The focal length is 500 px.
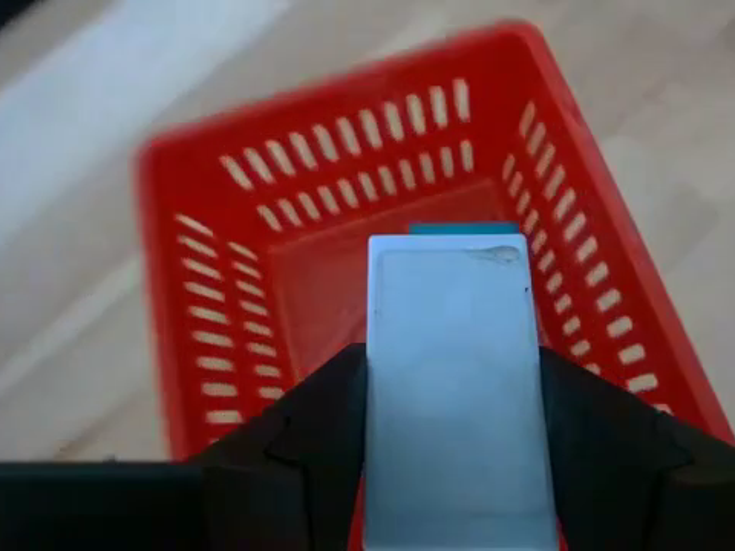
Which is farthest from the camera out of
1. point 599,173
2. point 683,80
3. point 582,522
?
point 683,80

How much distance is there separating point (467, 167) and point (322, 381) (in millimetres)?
106

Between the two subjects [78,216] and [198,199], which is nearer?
[198,199]

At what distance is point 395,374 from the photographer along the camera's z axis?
3.66 inches

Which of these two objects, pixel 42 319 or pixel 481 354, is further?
pixel 42 319

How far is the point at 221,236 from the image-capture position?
0.16 metres

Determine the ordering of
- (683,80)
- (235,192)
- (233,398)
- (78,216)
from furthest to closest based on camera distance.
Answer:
(78,216), (683,80), (235,192), (233,398)

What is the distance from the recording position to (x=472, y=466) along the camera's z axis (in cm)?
8.5

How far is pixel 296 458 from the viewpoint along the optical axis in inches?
2.39

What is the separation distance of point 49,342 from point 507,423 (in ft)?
0.58

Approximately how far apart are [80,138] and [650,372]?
23.0 centimetres

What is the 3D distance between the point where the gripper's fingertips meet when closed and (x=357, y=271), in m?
0.07

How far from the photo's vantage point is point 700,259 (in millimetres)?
156

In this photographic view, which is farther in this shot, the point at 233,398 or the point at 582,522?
the point at 233,398

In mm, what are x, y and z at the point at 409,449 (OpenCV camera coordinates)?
(8, 31, 88)

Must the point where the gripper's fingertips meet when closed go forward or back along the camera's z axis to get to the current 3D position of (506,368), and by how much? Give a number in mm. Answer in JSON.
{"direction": "back", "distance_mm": 18}

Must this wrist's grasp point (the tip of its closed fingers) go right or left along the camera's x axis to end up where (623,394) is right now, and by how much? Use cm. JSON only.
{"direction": "right", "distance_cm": 2.4}

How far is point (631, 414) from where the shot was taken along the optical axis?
0.07 meters

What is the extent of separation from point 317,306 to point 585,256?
89mm

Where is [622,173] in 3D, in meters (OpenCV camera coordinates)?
(0.090, -0.036, 0.170)

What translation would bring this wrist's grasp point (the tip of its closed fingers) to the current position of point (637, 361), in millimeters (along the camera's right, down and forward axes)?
(46, 0, 3)

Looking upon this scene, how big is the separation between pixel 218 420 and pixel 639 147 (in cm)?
16.4

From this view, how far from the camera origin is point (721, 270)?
0.15 meters

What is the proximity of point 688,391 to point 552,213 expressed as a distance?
0.06 m

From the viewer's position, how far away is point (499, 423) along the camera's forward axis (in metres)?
0.09

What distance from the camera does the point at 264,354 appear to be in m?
0.16

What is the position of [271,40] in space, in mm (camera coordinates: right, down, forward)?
(-41, -101, 216)
